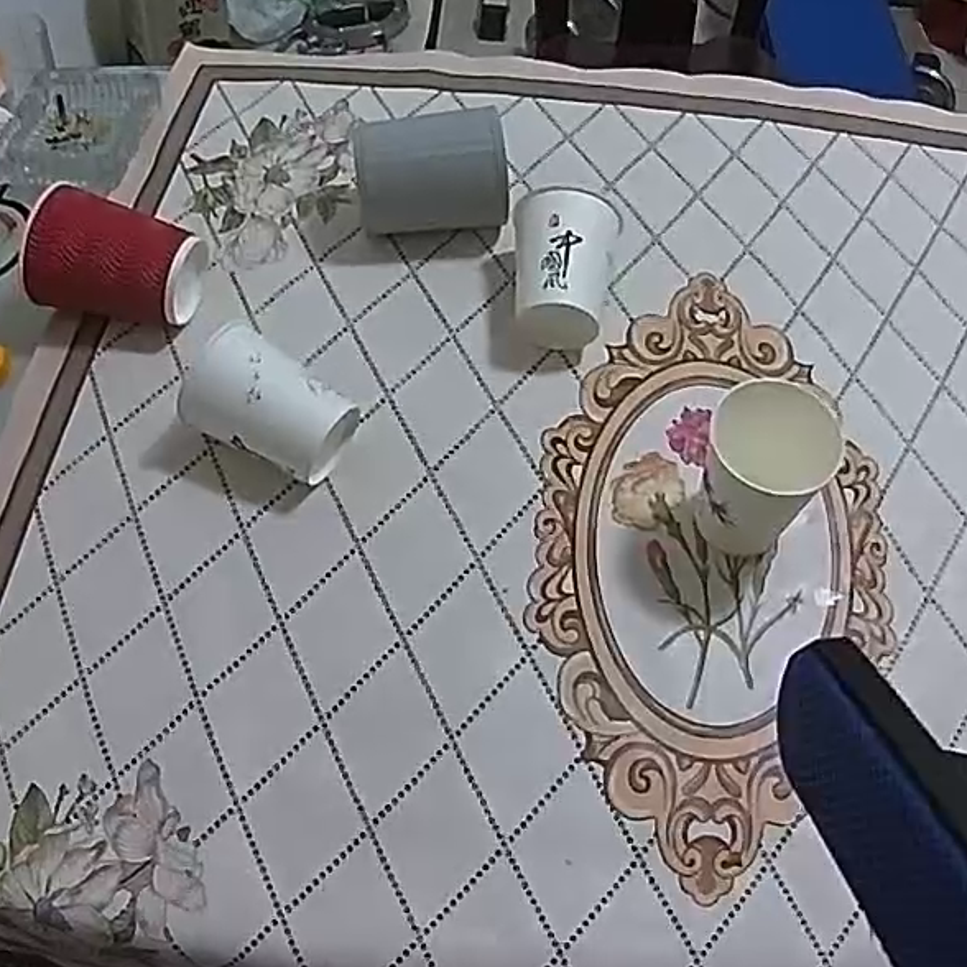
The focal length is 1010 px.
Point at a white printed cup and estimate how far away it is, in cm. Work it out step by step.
Position in the image: (559, 268)
Opposite edges: (566, 186), (566, 354)
Size in the image = 354 - 186 = 168 px
Physical size ≈ 10.9 cm
Depth = focal length × physical size / size in the image = 1010 × 10.9 / 168 = 65.5 cm
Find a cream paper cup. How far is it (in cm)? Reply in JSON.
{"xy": [763, 461], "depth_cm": 48.9}
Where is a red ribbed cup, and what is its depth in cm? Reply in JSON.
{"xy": [109, 273], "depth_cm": 64.8}
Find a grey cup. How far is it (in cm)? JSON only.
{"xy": [430, 171], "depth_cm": 67.4}
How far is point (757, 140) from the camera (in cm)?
77.5
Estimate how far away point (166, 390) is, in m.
0.655
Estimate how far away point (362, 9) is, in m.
1.450
